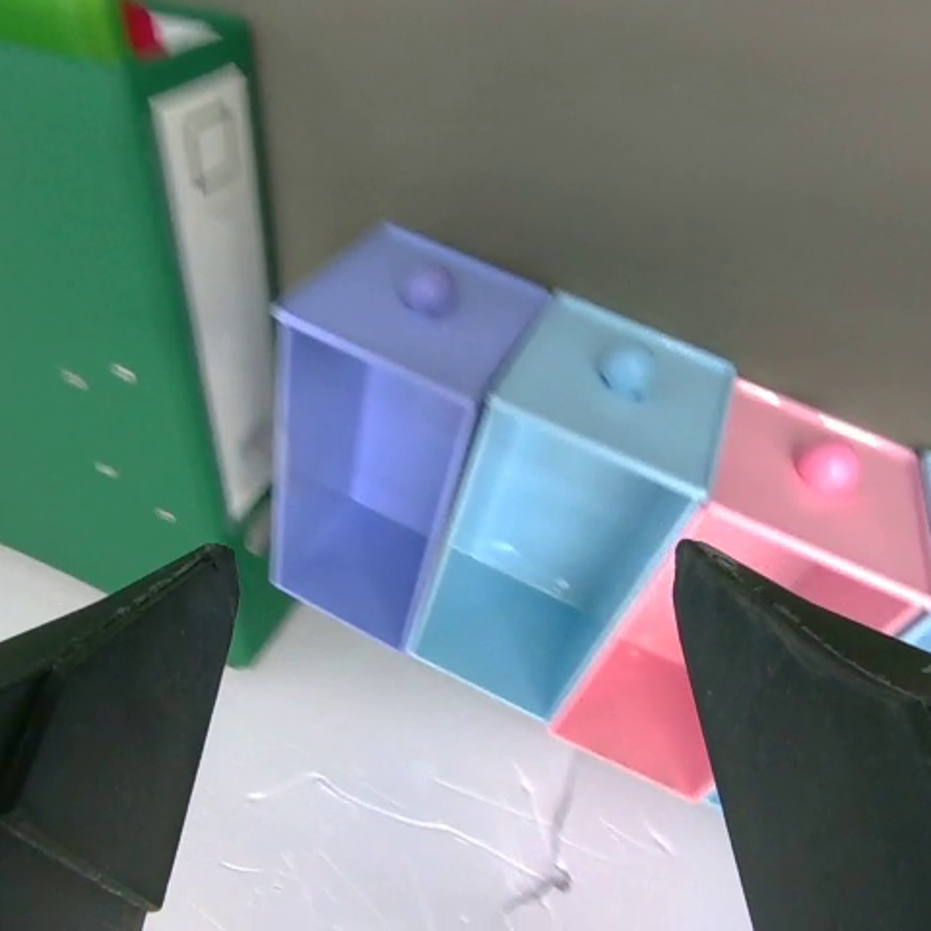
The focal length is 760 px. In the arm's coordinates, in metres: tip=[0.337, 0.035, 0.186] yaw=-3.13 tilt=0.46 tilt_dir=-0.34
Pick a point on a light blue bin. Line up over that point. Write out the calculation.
Light blue bin: pixel (598, 441)
Going straight down, the gripper lands at: (659, 232)
Gap right in the picture ~ 0.005 m (as if seen from straight overhead; perspective puts the point's pixel left of the landing spot)
Gap up in the picture ~ -0.038 m
Picture right, in the arm's axes = (cos(yaw), sin(yaw)) = (cos(-3.13), sin(-3.13)) = (-1.000, -0.012)
Picture up, in the arm's axes = (-sin(yaw), cos(yaw)) = (0.012, -1.000)
Move = gap right * picture right + gap up * picture up = 0.005 * (-1.000, -0.012) + (-0.038) * (0.012, -1.000) = (-0.005, 0.038) m
Target = tip + move = (0.337, 0.035) + (-0.005, 0.038) = (0.332, 0.073) m
Length of the move = sqrt((-0.005)**2 + 0.038**2) = 0.038 m
Lined up before the move (within 0.02 m)? 0.038 >= 0.02, so no
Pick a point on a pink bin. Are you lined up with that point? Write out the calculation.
Pink bin: pixel (817, 499)
Going straight down, the gripper lands at: (659, 232)
Gap right in the picture ~ 0.073 m
Gap up in the picture ~ -0.061 m
Picture right, in the arm's axes = (cos(yaw), sin(yaw)) = (cos(-3.13), sin(-3.13)) = (-1.000, -0.012)
Picture up, in the arm's axes = (-sin(yaw), cos(yaw)) = (0.012, -1.000)
Move = gap right * picture right + gap up * picture up = 0.073 * (-1.000, -0.012) + (-0.061) * (0.012, -1.000) = (-0.074, 0.060) m
Target = tip + move = (0.337, 0.035) + (-0.074, 0.060) = (0.263, 0.095) m
Length of the move = sqrt((-0.074)**2 + 0.060**2) = 0.095 m
Lined up (within 0.02 m)? 0.095 >= 0.02, so no
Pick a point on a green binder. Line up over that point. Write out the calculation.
Green binder: pixel (45, 272)
Going straight down, the gripper lands at: (659, 232)
Gap right in the picture ~ -0.210 m
Gap up in the picture ~ -0.017 m
Picture right, in the arm's axes = (cos(yaw), sin(yaw)) = (cos(-3.13), sin(-3.13)) = (-1.000, -0.012)
Picture up, in the arm's axes = (-sin(yaw), cos(yaw)) = (0.012, -1.000)
Move = gap right * picture right + gap up * picture up = -0.210 * (-1.000, -0.012) + (-0.017) * (0.012, -1.000) = (0.210, 0.020) m
Target = tip + move = (0.337, 0.035) + (0.210, 0.020) = (0.547, 0.055) m
Length of the move = sqrt(0.210**2 + 0.020**2) = 0.211 m
Lined up before the move (within 0.02 m)? 0.211 >= 0.02, so no
